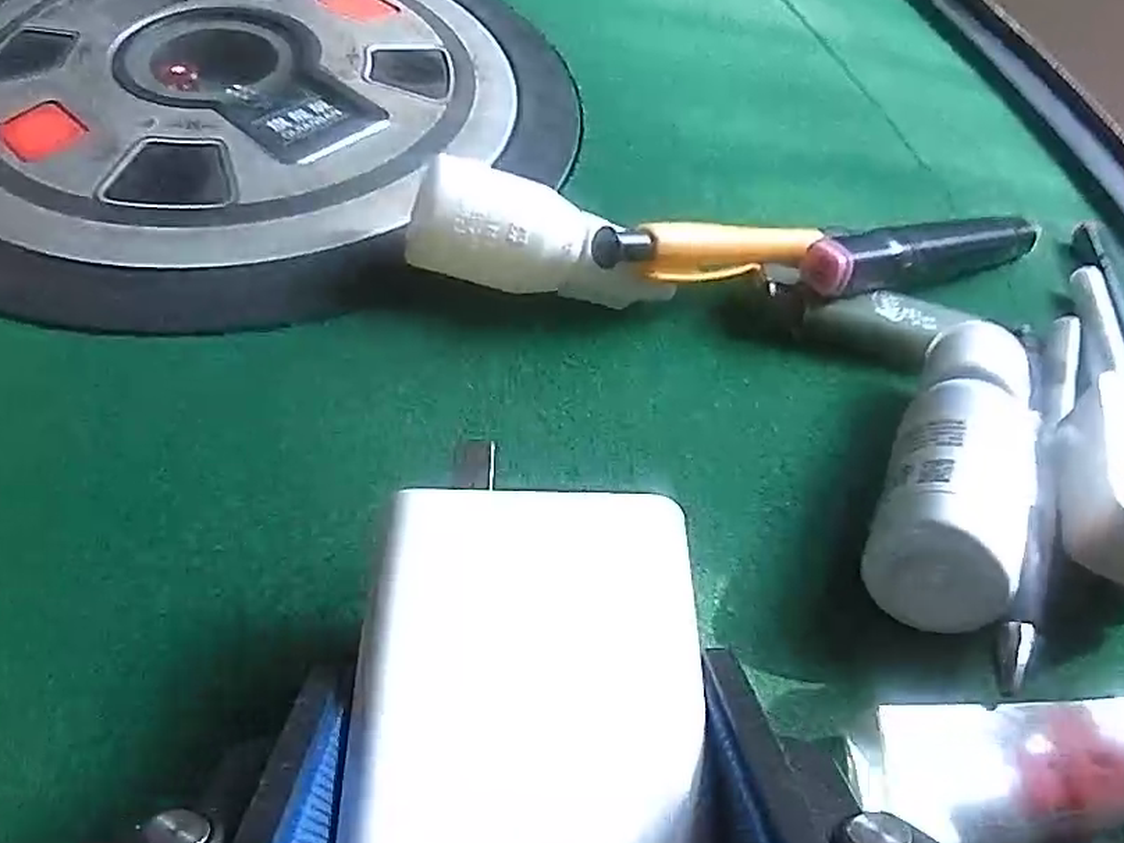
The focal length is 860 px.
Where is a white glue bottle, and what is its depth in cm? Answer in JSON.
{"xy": [949, 529], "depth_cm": 15.3}
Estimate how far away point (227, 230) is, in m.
0.19
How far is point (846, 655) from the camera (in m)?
0.17
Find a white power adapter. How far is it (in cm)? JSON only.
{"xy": [523, 761], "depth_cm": 9.4}
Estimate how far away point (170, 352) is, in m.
0.17
